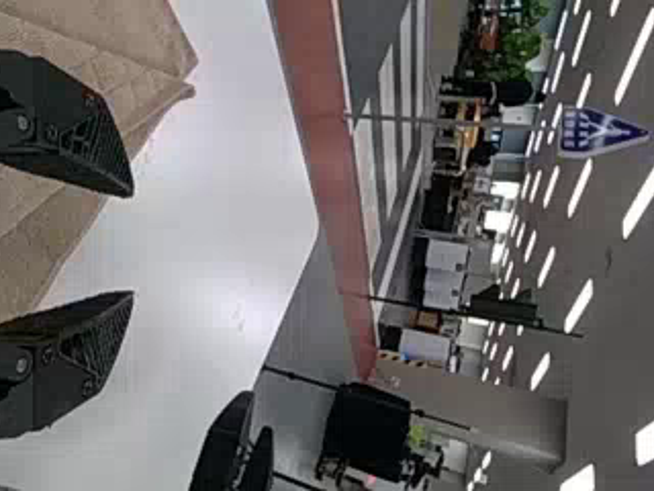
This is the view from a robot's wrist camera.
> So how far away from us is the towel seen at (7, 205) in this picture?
28.7 cm
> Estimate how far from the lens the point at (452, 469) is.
848.4 cm
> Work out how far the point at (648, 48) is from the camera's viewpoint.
543.5 cm
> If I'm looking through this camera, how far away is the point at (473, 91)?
794.0 cm
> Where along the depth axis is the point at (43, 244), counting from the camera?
32.2 cm
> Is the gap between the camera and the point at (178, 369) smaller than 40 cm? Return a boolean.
false
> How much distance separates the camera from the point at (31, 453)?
36.1 cm
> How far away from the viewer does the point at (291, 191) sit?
78.6 cm
